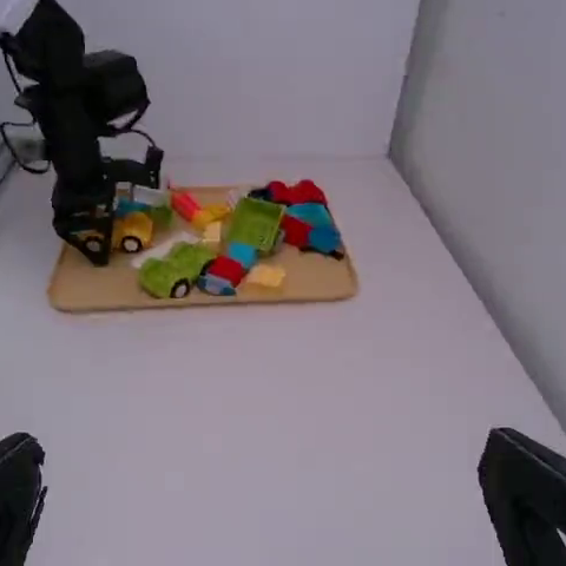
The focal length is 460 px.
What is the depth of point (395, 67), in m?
0.77
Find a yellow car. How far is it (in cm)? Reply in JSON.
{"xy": [132, 230], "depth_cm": 61.2}
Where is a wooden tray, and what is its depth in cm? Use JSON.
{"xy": [83, 288], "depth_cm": 56.3}
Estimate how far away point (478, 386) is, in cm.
48.1
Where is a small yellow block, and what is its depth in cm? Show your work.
Location: (265, 276)
Endpoints: (249, 273), (283, 278)
Size in pixels = √((283 - 249)² + (278 - 273)²) = 34 px
Physical size ≈ 4.2 cm
Depth = focal length × physical size / size in pixels = 460 × 4.2 / 34 = 56.8 cm
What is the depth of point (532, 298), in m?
0.52
